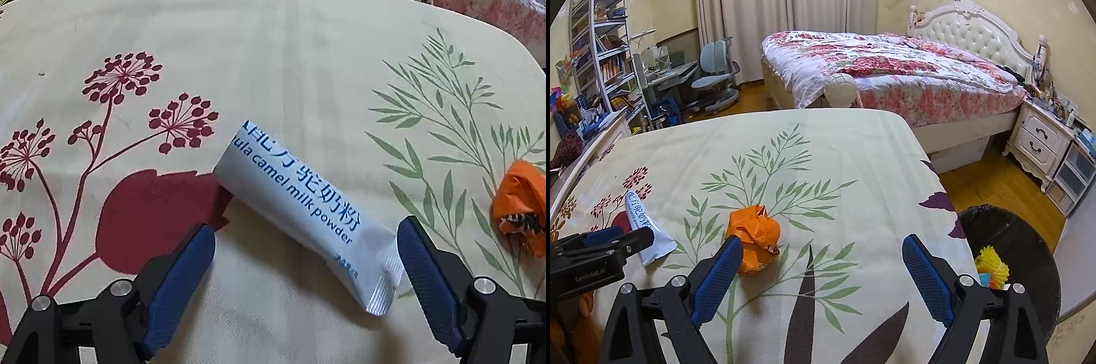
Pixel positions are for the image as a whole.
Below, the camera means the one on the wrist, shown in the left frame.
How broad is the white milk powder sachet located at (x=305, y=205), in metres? 0.026m.
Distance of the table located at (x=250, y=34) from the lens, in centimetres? 22.2cm.
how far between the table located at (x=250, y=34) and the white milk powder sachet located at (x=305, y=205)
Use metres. 0.157m.
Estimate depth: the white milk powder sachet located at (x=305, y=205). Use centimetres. 11.4cm.
